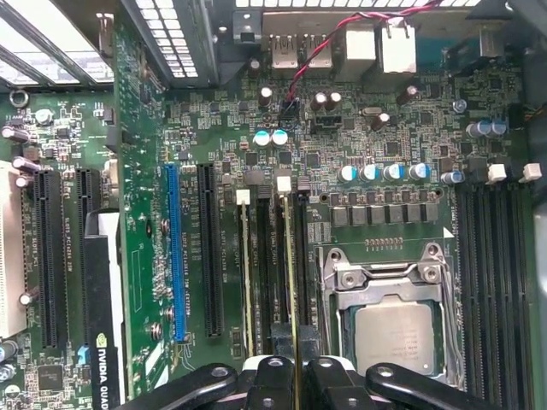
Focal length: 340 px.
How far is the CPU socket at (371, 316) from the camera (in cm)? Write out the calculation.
True size ~ 7.4 cm
Endpoints: (324, 319), (455, 313)
Apparent size = sqrt((455 - 324)**2 + (319 - 313)**2) = 131 px
Distance = focal length * true size / apparent size = 340 * 7.4 / 131 = 19.2 cm
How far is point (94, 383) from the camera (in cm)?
11.1
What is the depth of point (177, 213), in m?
0.178
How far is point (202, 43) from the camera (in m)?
0.139
